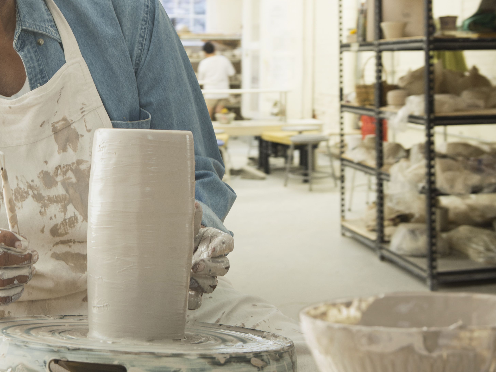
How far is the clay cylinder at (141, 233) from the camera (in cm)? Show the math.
Opposite edges: (141, 129), (141, 340)
Real span ≈ 26.6 cm
Span in the image = 340 - 129 = 211 px
Focal length ≈ 660 px
Depth = focal length · real span / span in the image = 660 · 26.6 / 211 = 83.2 cm
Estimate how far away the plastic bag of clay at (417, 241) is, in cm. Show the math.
Opposite edges: (389, 244), (449, 244)
Real span ≈ 35.3 cm
Span in the image = 449 - 389 = 60 px
Depth = focal length · real span / span in the image = 660 · 35.3 / 60 = 388.3 cm
